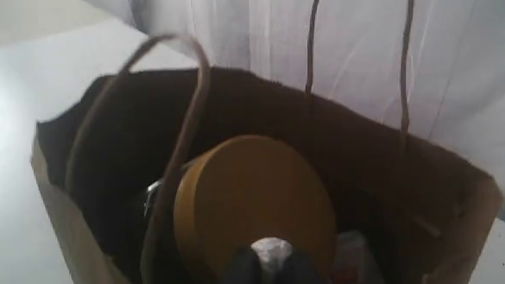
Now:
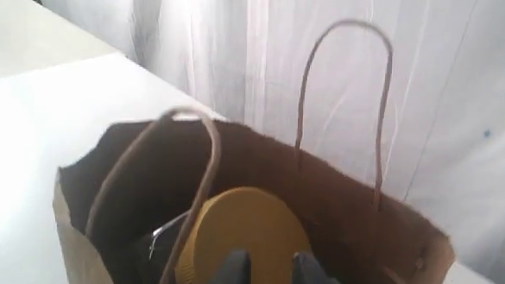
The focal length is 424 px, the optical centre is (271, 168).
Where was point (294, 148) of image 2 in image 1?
[304, 93]
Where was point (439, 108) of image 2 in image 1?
[460, 52]
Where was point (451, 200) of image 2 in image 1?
[474, 152]
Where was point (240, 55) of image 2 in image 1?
[242, 13]
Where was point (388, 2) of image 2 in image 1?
out of view
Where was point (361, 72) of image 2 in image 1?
[372, 19]
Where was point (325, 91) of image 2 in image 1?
[334, 45]
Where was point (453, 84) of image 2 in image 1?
[475, 24]
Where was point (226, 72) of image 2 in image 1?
[229, 32]
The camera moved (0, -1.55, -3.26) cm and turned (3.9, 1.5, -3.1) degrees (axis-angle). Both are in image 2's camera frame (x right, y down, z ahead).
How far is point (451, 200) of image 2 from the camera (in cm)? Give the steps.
Same point in image 1: (474, 152)
Lens distortion: small
With the camera's turn undone = (474, 152) rotated by (-3.9, -1.5, 3.1) degrees = (460, 191)
Shift in x = 460 - 451 = 9 px, too small to triangulate
Estimated depth ≈ 69.9 cm
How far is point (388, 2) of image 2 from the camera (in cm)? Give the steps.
Same point in image 1: out of view, so can't triangulate
Estimated depth ≈ 64.6 cm
